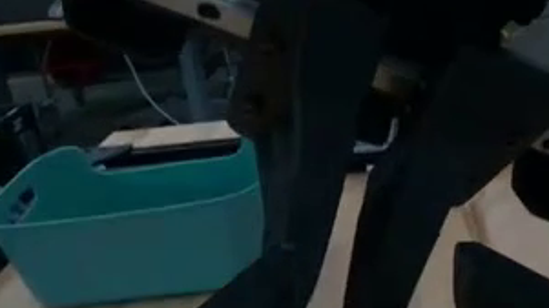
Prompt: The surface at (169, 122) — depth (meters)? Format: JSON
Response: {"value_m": 3.226}

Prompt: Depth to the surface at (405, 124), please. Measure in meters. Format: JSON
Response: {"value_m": 0.148}

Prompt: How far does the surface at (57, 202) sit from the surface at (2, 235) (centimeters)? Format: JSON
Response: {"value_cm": 10.6}

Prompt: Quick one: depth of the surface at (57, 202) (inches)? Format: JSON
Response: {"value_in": 19.5}

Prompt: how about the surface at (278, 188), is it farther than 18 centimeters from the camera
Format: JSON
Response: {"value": false}

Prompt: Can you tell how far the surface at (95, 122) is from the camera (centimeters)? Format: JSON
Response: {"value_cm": 335.2}

